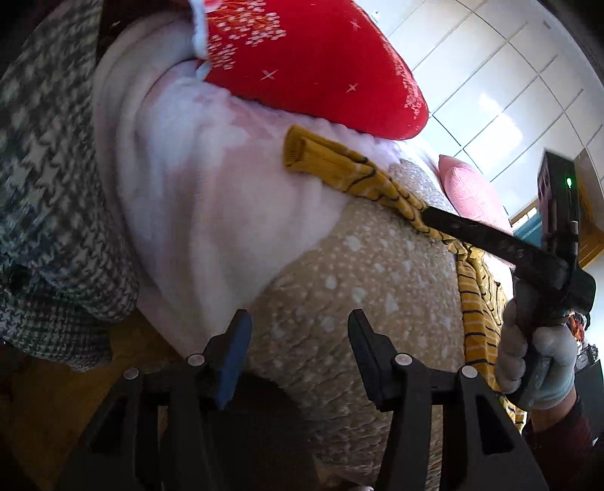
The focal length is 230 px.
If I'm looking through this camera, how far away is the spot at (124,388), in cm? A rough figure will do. approximately 5 cm
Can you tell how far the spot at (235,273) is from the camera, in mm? approximately 176 mm
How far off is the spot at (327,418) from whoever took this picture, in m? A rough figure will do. approximately 0.20 m
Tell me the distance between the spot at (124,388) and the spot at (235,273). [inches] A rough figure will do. approximately 5 in
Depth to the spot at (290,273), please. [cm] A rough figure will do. approximately 17 cm
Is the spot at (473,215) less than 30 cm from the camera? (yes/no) no
